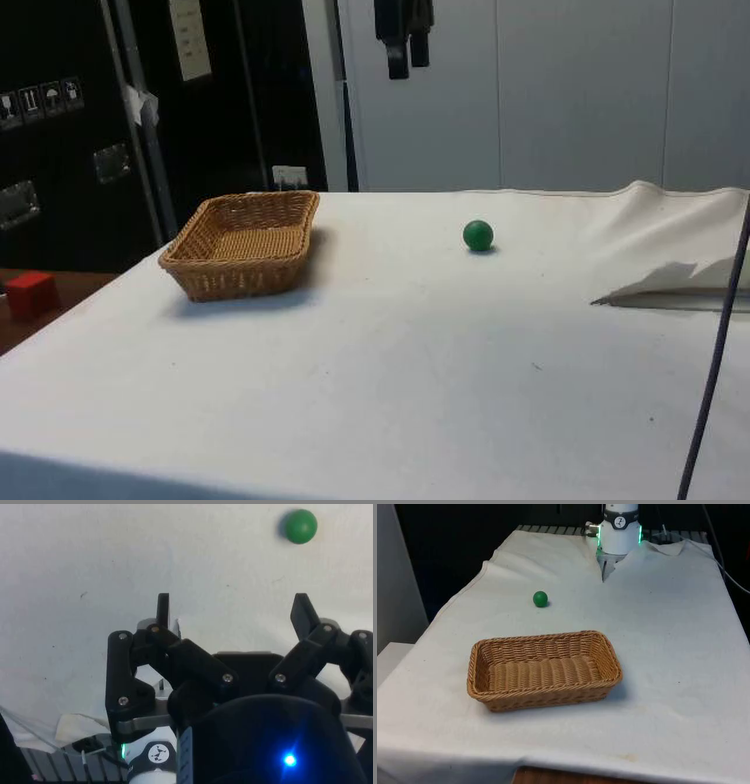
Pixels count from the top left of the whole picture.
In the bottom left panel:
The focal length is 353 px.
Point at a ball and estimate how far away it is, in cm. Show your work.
Position in the image: (301, 526)
Edge pixels: (285, 526), (317, 526)
Size in pixels = 317 - 285 = 32 px
Real size ≈ 4.0 cm
Depth = focal length × real size / size in pixels = 353 × 4.0 / 32 = 44.1 cm
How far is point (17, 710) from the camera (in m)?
0.743
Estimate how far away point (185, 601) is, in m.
0.569
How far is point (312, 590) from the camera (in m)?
0.557
